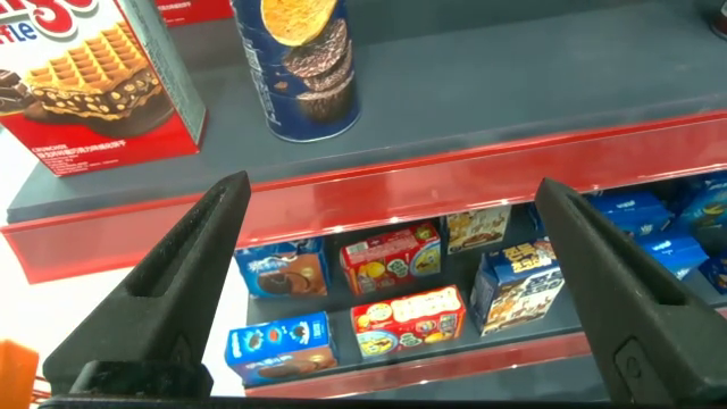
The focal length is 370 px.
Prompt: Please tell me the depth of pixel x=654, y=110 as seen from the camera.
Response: Pixel x=654, y=110 sits about 22.6 centimetres away.

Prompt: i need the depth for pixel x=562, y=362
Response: The depth is 54.5 centimetres.

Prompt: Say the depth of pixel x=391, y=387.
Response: The camera is 52.6 centimetres from pixel x=391, y=387.

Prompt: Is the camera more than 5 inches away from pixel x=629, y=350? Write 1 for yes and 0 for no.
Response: 0

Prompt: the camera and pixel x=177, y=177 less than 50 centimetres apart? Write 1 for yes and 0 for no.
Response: 1

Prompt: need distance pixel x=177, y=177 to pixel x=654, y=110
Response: 29.4 centimetres or so.

